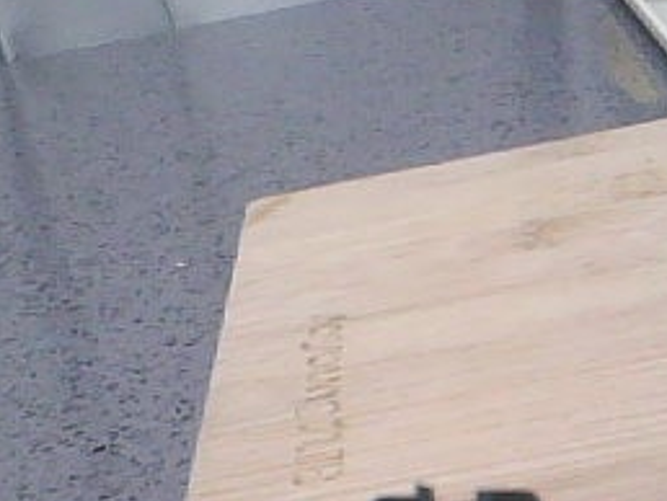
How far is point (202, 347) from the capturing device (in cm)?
33.8

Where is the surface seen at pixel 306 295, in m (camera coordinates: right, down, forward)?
(-0.007, 0.011, 0.311)

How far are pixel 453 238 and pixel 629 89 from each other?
0.15 metres

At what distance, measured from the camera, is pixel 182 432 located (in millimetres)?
300

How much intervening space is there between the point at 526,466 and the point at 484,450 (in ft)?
0.03

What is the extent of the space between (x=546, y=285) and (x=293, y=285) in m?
0.07

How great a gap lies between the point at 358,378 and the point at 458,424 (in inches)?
1.27

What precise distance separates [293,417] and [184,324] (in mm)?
101

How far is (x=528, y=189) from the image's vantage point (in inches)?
13.43

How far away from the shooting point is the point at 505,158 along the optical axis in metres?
0.36

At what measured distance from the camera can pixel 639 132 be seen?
0.36 metres

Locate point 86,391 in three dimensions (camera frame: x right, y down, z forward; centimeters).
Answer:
(-6.3, 3.6, 33.1)

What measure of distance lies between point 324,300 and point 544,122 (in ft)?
0.53

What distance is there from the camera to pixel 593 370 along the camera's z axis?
249 mm

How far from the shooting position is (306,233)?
1.138 ft

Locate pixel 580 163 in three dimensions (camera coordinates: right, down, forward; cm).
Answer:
(6.9, -2.4, 35.1)

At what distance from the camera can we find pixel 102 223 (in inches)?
17.35

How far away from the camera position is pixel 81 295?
38.9 cm
